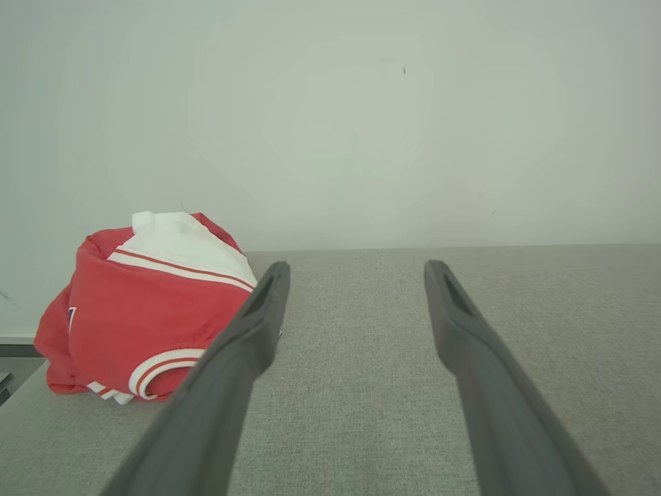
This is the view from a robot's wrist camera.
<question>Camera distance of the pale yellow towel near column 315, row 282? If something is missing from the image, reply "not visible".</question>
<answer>not visible</answer>
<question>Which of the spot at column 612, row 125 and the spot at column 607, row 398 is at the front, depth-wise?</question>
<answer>The spot at column 607, row 398</answer>
